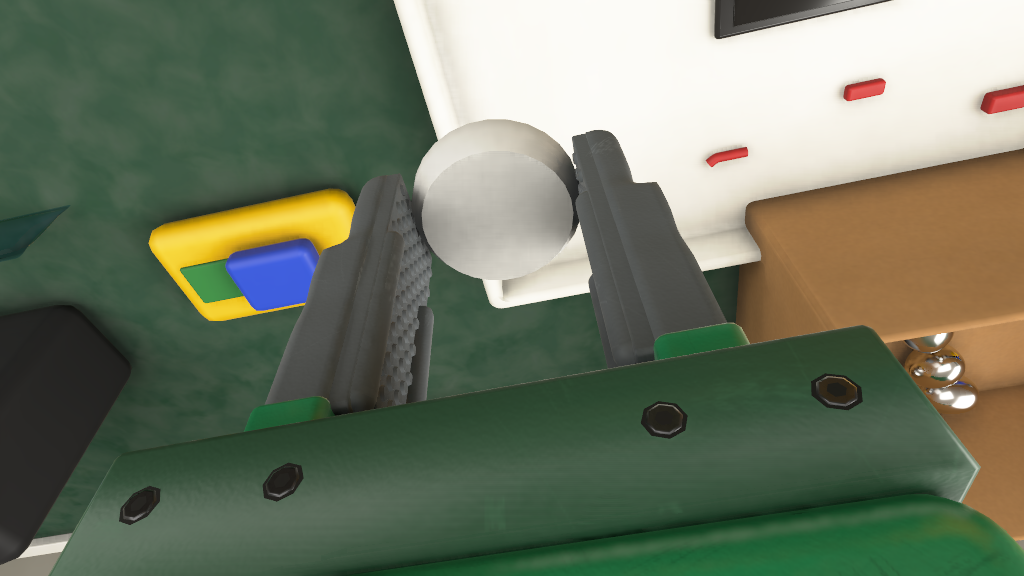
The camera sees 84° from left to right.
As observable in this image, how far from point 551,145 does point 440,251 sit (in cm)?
3.9

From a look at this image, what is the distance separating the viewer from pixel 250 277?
575mm

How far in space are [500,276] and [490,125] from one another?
0.040 m

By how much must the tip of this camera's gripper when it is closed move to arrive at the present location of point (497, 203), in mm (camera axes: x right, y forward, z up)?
(0, -11, -2)

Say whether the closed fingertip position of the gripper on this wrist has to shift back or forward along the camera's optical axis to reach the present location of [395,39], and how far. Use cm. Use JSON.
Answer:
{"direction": "forward", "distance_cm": 34.7}

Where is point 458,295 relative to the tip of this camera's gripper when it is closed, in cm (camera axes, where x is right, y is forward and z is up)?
(-6.1, 54.2, -3.2)

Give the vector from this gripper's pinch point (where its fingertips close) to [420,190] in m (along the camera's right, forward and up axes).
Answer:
(-0.018, -0.011, 0.001)

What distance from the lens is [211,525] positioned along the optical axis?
0.063m

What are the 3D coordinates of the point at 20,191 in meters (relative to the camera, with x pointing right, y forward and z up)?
(-0.494, 0.577, 0.097)

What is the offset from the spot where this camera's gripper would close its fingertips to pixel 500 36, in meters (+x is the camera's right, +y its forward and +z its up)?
(-0.006, 0.340, 0.192)

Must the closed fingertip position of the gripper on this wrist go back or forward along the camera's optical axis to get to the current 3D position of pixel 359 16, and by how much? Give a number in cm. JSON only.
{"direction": "forward", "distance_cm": 33.4}

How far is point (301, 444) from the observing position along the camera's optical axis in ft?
0.227

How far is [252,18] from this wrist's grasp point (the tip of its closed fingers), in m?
0.444

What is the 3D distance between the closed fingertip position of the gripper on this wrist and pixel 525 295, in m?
0.472

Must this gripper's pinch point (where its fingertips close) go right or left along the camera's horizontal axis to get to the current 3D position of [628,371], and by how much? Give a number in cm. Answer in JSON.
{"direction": "right", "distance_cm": 1.8}

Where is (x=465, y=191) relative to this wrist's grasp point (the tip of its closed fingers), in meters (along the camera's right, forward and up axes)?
(-0.007, -0.014, 0.000)

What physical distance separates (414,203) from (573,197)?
0.040 metres

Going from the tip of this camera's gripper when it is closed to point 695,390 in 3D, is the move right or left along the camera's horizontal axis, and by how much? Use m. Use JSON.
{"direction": "right", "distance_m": 0.024}

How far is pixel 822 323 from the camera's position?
18.93 inches

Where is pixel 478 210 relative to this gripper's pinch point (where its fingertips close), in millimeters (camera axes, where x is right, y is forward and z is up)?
(-4, -10, -4)
